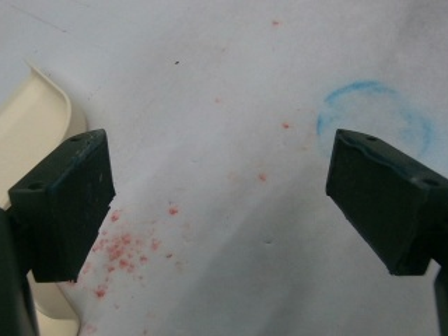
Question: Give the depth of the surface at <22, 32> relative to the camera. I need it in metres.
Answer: Around 0.257 metres.

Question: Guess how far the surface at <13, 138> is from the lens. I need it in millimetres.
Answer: Around 199 millimetres.

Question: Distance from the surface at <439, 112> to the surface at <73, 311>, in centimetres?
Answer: Around 18.5 centimetres.

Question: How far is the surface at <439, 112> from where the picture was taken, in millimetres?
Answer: Around 135 millimetres.

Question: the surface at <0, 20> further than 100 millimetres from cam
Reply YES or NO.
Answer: YES.

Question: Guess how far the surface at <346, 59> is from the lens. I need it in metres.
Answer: Around 0.158 metres.

